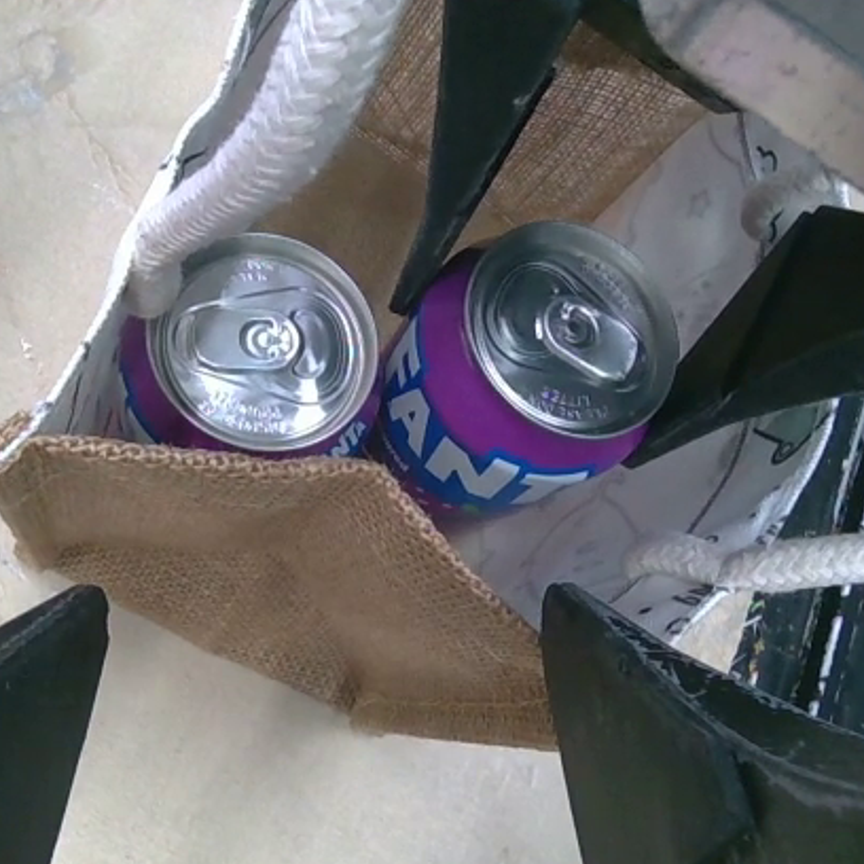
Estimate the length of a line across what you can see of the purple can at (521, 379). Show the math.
Physical size ~ 6.1 cm
Edges: (463, 252), (569, 483)
Apparent size = sqrt((569 - 463)**2 + (483 - 252)**2) = 254 px
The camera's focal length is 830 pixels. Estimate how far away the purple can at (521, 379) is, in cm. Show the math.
Depth = focal length * physical size / apparent size = 830 * 6.1 / 254 = 19.9 cm
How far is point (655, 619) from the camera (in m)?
0.17
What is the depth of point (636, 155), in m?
0.27
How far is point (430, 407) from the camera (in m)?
0.20
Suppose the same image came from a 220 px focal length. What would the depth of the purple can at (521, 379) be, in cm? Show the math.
Depth = focal length * physical size / apparent size = 220 * 6.1 / 254 = 5.3 cm
